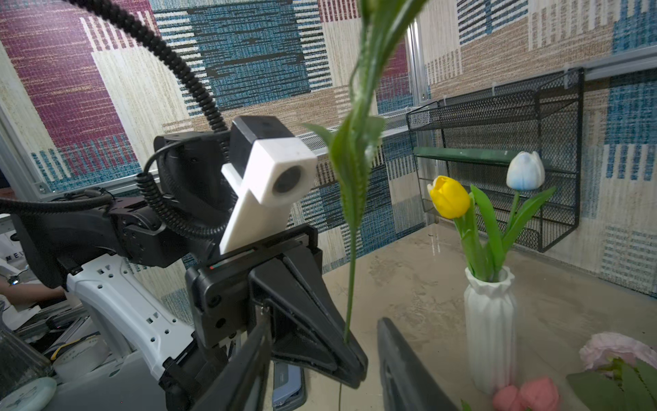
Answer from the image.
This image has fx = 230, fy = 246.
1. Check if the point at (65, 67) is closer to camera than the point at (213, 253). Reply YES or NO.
NO.
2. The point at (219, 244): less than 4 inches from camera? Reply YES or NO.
NO.
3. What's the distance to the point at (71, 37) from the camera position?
About 18.9 inches.
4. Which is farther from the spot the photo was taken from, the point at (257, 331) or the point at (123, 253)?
The point at (123, 253).
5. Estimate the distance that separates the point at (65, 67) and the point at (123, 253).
About 19.1 inches.
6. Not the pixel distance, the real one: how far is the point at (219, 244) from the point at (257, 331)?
About 4.4 inches.
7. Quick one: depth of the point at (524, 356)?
About 14.8 inches.
